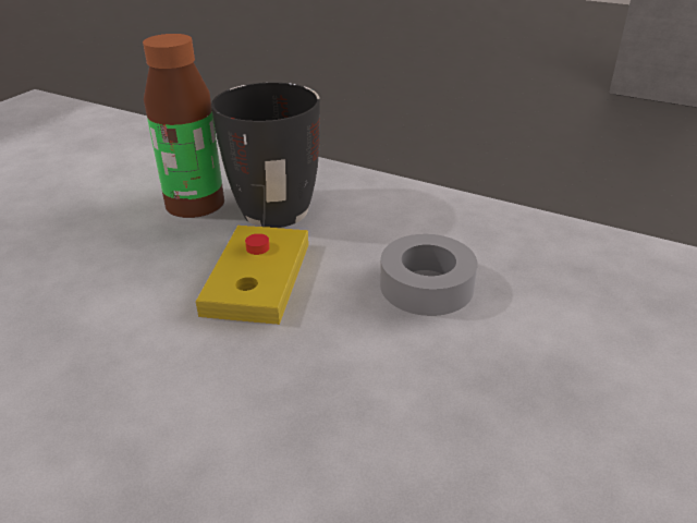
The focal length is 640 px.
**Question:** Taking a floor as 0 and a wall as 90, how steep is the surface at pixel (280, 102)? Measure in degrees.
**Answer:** 88

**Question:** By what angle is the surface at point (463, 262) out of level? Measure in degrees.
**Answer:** 0

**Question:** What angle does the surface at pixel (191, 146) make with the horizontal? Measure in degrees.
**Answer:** 90

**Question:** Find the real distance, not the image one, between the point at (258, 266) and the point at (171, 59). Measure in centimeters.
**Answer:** 14.0

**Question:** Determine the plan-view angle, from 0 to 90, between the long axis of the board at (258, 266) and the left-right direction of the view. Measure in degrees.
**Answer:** 81

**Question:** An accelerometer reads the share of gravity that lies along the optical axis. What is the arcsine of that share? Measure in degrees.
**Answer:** 35

